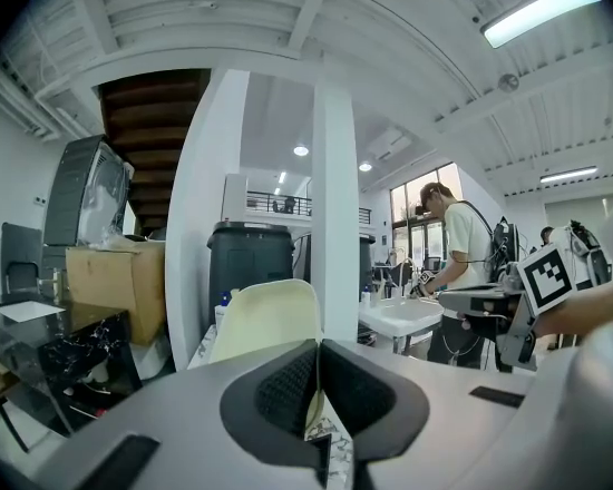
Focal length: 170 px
1. Please determine how far apart the point at x=252, y=184 and the cream chair at x=269, y=319 are.
Approximately 678 cm
2. Give me the range from the camera to the cream chair at x=269, y=319.
Approximately 14 cm
3. Is the point at x=426, y=155 nearer the camera than the point at x=196, y=256 is?
No
4. Does the point at x=424, y=144 appear closer to the camera than the point at x=419, y=179 in this picture?
Yes
5. Can you estimate how far the point at x=255, y=175 is from the point at x=434, y=251?
Approximately 681 cm
6. how far is it the point at x=196, y=256 to the point at x=424, y=144
Approximately 665 cm
